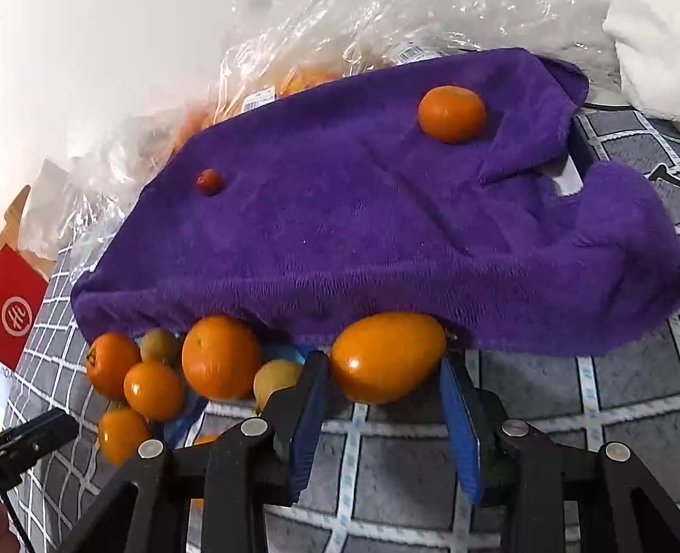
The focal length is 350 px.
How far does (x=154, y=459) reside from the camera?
0.065 metres

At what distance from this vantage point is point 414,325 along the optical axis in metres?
0.115

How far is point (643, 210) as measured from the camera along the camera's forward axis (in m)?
0.081

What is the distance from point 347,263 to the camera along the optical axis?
169mm

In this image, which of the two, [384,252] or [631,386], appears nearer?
[631,386]

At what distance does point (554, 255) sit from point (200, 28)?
50.3 centimetres

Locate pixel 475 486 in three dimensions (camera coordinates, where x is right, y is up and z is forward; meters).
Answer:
(0.028, -0.046, 0.063)

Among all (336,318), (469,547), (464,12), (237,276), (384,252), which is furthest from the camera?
(464,12)

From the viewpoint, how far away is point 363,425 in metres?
0.123

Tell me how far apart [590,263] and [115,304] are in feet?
0.787

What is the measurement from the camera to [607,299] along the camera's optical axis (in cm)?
8.7

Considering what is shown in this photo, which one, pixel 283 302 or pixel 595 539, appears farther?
pixel 283 302

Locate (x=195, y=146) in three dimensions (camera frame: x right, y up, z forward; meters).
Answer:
(-0.150, 0.130, 0.319)

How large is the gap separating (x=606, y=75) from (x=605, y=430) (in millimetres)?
283

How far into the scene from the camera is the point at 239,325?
15.0 cm

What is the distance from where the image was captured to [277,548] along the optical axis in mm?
101

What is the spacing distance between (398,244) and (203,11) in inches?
17.37
